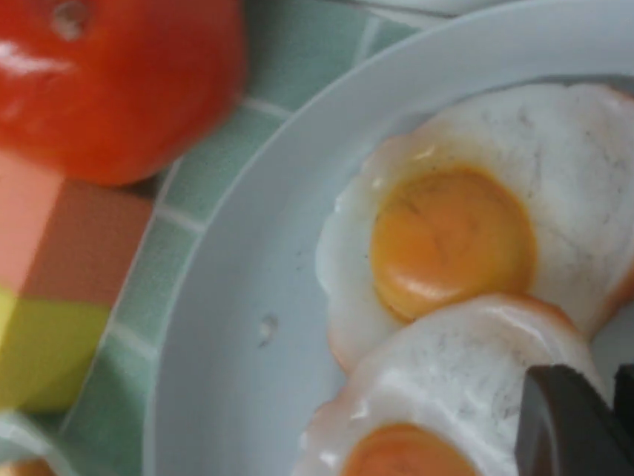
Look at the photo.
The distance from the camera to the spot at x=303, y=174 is 6.8 in.
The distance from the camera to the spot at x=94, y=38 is 5.8 in.
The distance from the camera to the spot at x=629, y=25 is 5.3 in.
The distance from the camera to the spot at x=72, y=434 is 8.1 in.
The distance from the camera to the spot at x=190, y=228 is 7.9 in.
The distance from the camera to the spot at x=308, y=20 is 7.6 in.
